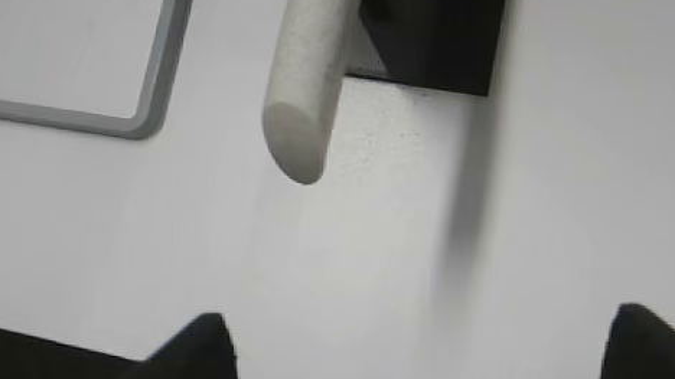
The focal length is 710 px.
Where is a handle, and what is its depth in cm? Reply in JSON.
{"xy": [307, 68], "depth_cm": 20.4}
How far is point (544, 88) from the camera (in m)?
0.348
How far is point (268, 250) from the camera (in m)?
0.352
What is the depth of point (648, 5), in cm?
34.8
